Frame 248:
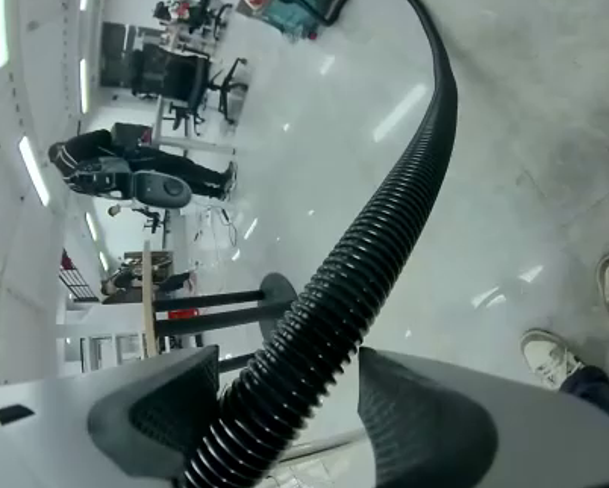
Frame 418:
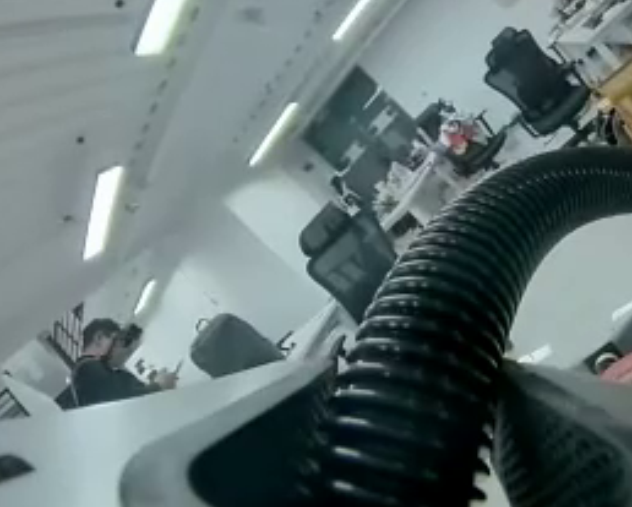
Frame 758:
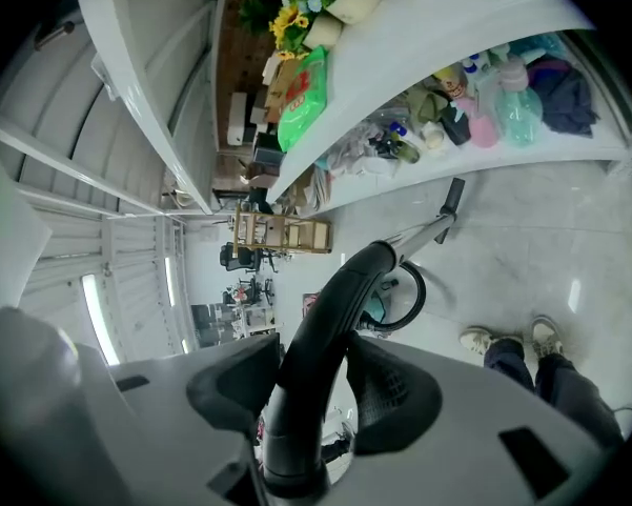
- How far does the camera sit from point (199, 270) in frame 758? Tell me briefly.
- Somewhere near 464.7cm.
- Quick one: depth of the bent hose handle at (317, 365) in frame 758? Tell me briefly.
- Roughly 9.4cm from the viewpoint.
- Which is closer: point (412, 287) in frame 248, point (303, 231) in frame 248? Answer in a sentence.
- Point (412, 287) in frame 248 is nearer.
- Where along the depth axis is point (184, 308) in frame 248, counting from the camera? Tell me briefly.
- Somewhere near 122.7cm.
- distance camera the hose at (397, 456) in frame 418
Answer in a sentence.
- The hose at (397, 456) in frame 418 sits about 8.3cm away.
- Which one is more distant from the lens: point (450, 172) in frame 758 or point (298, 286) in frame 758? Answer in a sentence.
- My answer is point (298, 286) in frame 758.
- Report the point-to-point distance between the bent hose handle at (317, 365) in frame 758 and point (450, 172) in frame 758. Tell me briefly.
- Best guess: 69.0cm.
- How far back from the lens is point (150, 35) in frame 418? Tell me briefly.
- 180.7cm, roughly.
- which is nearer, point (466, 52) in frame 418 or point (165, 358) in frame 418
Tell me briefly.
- Point (466, 52) in frame 418, I think.
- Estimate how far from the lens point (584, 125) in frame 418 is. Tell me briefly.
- Close to 221.5cm.
